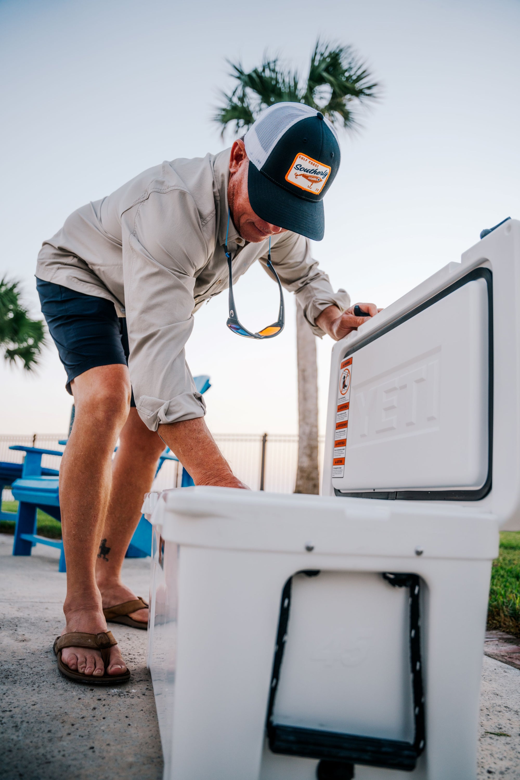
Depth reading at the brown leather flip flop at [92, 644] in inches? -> 36.8
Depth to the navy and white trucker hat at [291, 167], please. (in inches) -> 39.3
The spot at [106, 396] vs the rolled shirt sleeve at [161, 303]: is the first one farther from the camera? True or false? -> True
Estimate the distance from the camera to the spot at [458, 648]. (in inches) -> 23.1
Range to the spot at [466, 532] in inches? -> 23.5
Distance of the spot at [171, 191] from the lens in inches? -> 40.3
